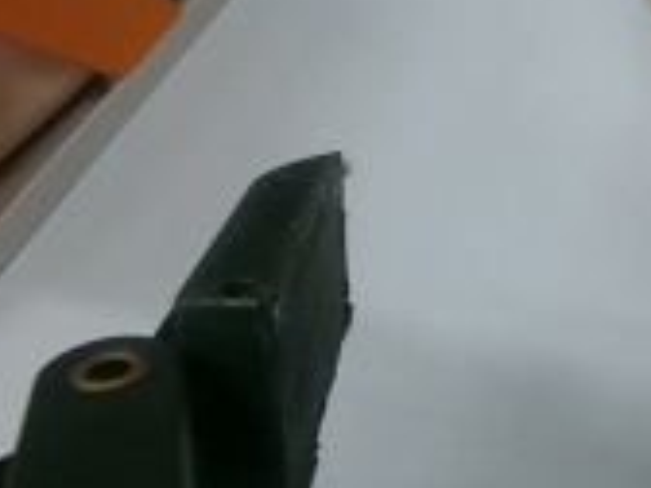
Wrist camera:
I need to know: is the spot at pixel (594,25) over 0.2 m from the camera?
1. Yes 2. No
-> 1
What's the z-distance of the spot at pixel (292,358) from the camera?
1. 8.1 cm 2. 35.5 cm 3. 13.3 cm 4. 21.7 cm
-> 1
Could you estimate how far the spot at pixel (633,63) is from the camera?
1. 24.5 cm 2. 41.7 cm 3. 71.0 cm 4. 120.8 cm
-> 1
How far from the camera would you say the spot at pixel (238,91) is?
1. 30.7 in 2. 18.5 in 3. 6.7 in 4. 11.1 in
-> 4
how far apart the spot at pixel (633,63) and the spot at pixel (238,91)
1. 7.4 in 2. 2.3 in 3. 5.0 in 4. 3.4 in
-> 3
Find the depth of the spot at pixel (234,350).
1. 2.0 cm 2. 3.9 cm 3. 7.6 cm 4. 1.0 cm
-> 3
